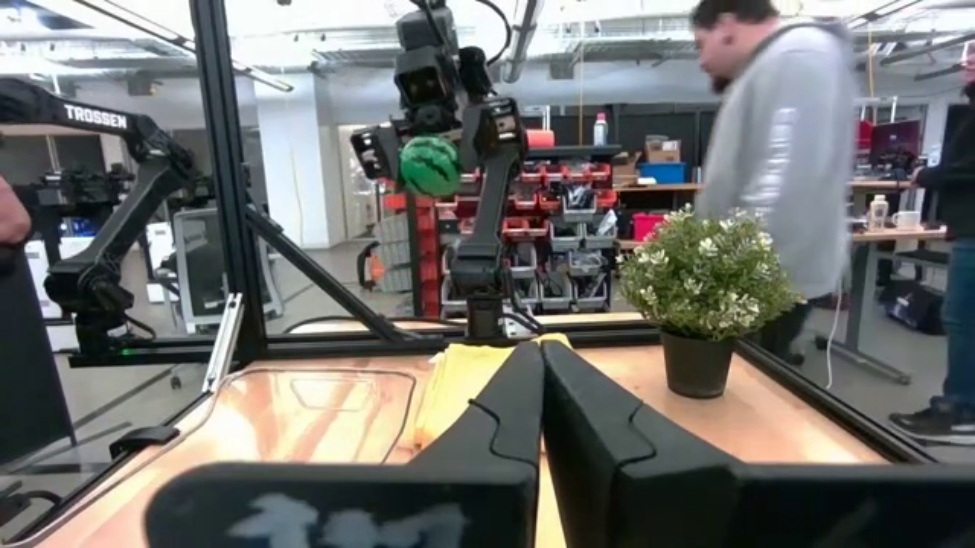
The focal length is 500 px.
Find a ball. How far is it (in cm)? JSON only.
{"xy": [428, 154], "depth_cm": 45.1}
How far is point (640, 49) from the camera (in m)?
4.404
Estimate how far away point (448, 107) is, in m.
0.520
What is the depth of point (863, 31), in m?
4.242
